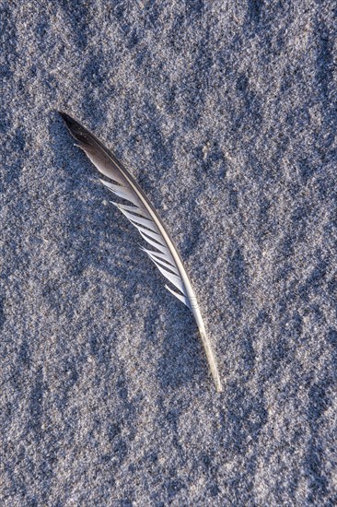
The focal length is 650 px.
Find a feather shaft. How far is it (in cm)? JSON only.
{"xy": [145, 226], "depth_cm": 29.8}
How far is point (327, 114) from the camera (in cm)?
29.8
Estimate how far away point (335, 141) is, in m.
0.30
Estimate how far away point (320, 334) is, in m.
0.30
